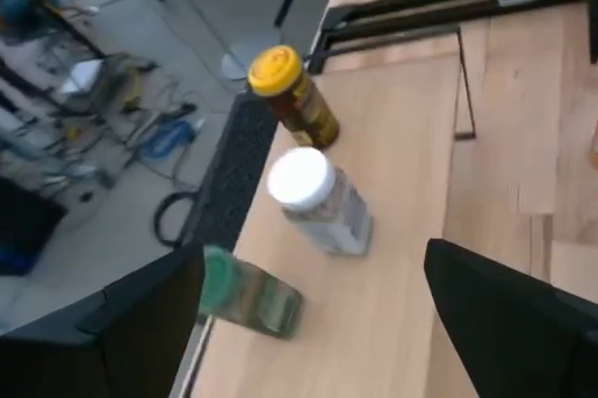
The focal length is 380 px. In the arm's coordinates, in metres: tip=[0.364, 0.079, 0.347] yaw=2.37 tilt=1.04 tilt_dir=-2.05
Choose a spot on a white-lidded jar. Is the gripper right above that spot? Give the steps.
White-lidded jar: at (310, 187)
Where the gripper would land: (432, 376)
Error right in the picture ≈ -0.039 m
Error up in the picture ≈ 0.100 m
Picture right, in the arm's axes = (cos(yaw), sin(yaw)) = (cos(2.37), sin(2.37)) = (-0.717, 0.697)
Picture up, in the arm's axes = (-sin(yaw), cos(yaw)) = (-0.697, -0.717)
Move = error right * picture right + error up * picture up = -0.039 * (-0.717, 0.697) + 0.100 * (-0.697, -0.717) = (-0.042, -0.099) m
Goal = tip + move = (0.364, 0.079) + (-0.042, -0.099) = (0.322, -0.020) m
Distance to move = sqrt((-0.042)^2 + (-0.099)^2) = 0.108 m
Lined up (within 0.02 m)? 0.108 >= 0.02, so no
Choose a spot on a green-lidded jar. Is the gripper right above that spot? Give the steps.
Green-lidded jar: at (249, 298)
Where the gripper would land: (432, 376)
Error right in the picture ≈ -0.097 m
Error up in the picture ≈ 0.042 m
Picture right, in the arm's axes = (cos(yaw), sin(yaw)) = (cos(2.37), sin(2.37)) = (-0.717, 0.697)
Picture up, in the arm's axes = (-sin(yaw), cos(yaw)) = (-0.697, -0.717)
Move = error right * picture right + error up * picture up = -0.097 * (-0.717, 0.697) + 0.042 * (-0.697, -0.717) = (0.040, -0.098) m
Goal = tip + move = (0.364, 0.079) + (0.040, -0.098) = (0.404, -0.019) m
Distance to move = sqrt(0.040^2 + (-0.098)^2) = 0.106 m
Lined up (within 0.02 m)? 0.106 >= 0.02, so no
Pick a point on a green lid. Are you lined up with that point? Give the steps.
Green lid: at (220, 281)
Where the gripper would land: (432, 376)
Error right in the picture ≈ -0.106 m
Error up in the picture ≈ 0.049 m
Picture right, in the arm's axes = (cos(yaw), sin(yaw)) = (cos(2.37), sin(2.37)) = (-0.717, 0.697)
Picture up, in the arm's axes = (-sin(yaw), cos(yaw)) = (-0.697, -0.717)
Move = error right * picture right + error up * picture up = -0.106 * (-0.717, 0.697) + 0.049 * (-0.697, -0.717) = (0.042, -0.109) m
Goal = tip + move = (0.364, 0.079) + (0.042, -0.109) = (0.406, -0.030) m
Distance to move = sqrt(0.042^2 + (-0.109)^2) = 0.117 m
Lined up (within 0.02 m)? 0.117 >= 0.02, so no
